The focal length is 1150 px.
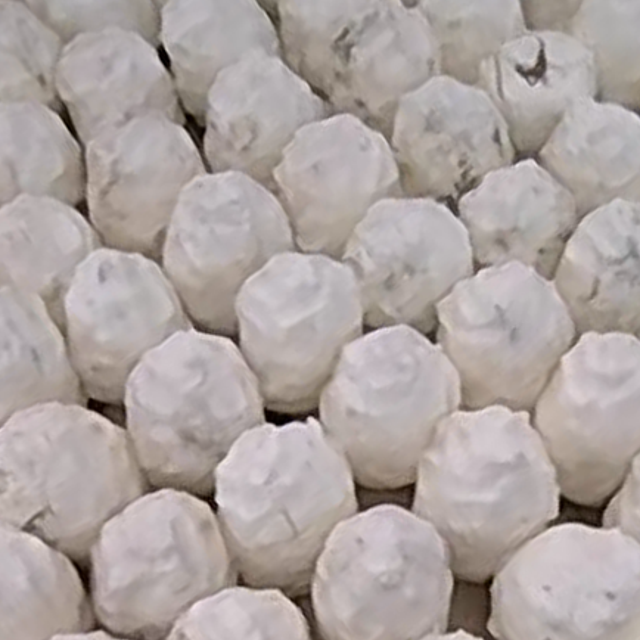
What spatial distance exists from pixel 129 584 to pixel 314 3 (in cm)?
45.5

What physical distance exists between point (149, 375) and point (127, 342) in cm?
3.9

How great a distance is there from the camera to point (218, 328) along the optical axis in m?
0.786

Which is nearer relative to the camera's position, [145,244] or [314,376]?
[314,376]

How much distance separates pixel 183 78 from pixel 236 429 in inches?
12.06

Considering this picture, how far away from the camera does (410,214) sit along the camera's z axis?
0.739 meters

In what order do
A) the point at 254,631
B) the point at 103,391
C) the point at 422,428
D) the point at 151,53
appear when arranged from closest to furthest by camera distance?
the point at 254,631
the point at 422,428
the point at 103,391
the point at 151,53

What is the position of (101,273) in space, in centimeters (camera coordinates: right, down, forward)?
(-13.9, -2.9, 74.5)

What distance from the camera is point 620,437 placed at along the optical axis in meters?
0.679

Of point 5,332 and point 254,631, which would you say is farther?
point 5,332

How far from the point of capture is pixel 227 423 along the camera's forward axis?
0.703m

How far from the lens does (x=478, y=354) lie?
0.713 metres

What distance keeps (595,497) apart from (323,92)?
0.359 metres

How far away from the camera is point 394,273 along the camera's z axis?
2.410 ft

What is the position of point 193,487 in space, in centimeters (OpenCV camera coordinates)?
(-7.8, 10.4, 71.2)

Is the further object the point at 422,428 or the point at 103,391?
the point at 103,391

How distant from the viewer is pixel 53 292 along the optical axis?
2.571 ft

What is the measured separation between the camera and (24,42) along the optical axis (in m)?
0.854

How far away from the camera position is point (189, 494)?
69.8cm

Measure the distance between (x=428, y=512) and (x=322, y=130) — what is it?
0.270 metres

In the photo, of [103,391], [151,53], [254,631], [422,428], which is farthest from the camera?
[151,53]

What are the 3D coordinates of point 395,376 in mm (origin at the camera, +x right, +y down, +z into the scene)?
(46, 34, 690)

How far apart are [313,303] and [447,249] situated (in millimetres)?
101
